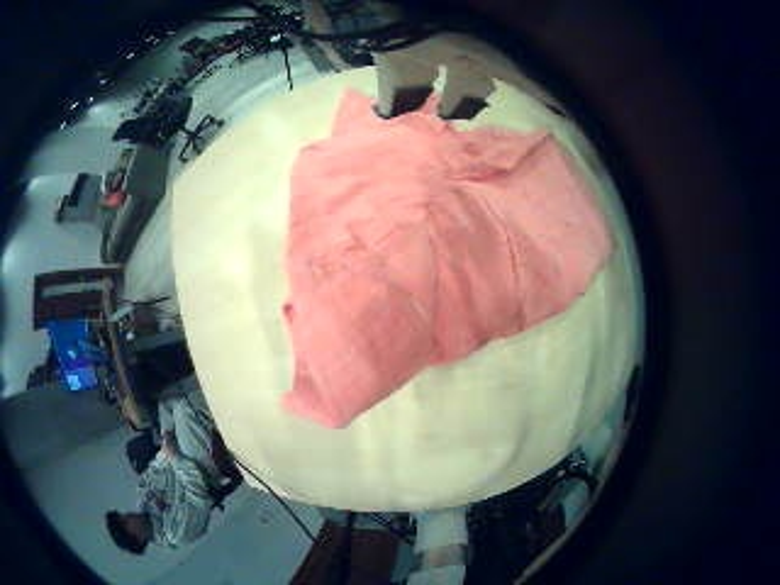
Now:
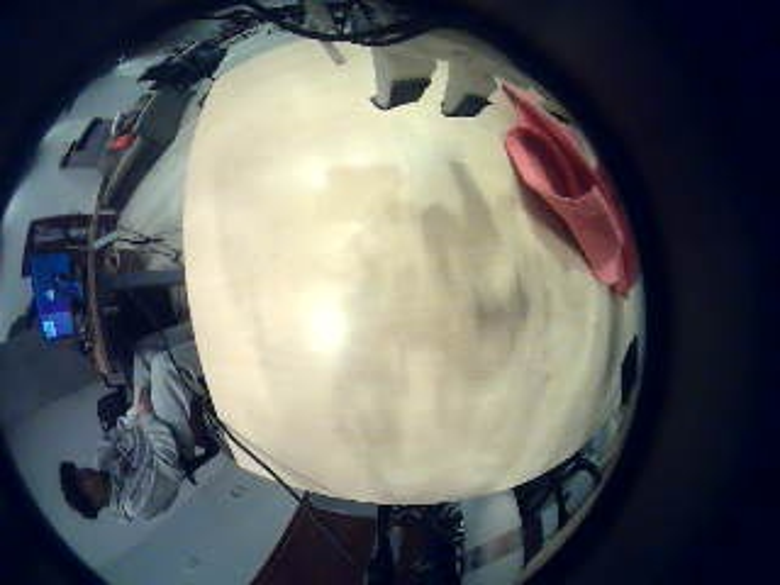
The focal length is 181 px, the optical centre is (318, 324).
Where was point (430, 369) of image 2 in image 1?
[326, 428]
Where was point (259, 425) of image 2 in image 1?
[253, 455]
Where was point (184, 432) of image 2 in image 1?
[208, 465]
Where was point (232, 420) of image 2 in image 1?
[238, 453]
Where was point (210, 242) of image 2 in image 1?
[205, 353]
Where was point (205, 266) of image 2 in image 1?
[206, 366]
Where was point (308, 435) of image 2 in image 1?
[279, 461]
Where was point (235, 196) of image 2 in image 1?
[211, 327]
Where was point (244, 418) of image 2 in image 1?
[245, 451]
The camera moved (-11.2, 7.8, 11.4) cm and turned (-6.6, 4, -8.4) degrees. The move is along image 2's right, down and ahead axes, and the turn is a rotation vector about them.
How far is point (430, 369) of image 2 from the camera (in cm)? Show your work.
Match in image 1: (326, 428)
Lens distortion: too large to triangulate
Depth by eye ~ 12.7 cm
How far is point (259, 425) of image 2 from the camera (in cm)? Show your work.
Match in image 1: (253, 455)
Lens distortion: too large to triangulate
Depth by eye ~ 20.4 cm
